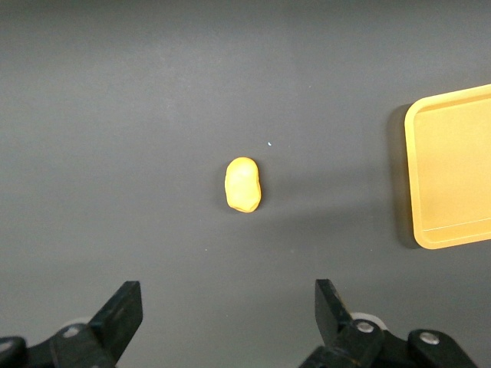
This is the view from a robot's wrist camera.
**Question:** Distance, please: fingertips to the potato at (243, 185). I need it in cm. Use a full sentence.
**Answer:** The separation between the fingertips and the potato at (243, 185) measures 32.5cm.

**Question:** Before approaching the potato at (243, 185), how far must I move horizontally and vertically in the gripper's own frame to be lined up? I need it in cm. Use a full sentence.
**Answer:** To center the potato at (243, 185) on the tool axis, the gripper moves 0.3cm to the right and 3.6cm up.

